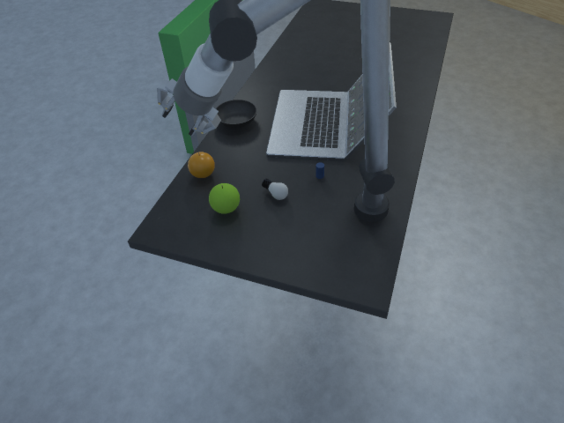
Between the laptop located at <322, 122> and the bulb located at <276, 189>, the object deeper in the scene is the laptop.
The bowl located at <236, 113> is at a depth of 1.50m.
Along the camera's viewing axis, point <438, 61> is 1.69m out.
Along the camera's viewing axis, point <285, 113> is 1.48m out.
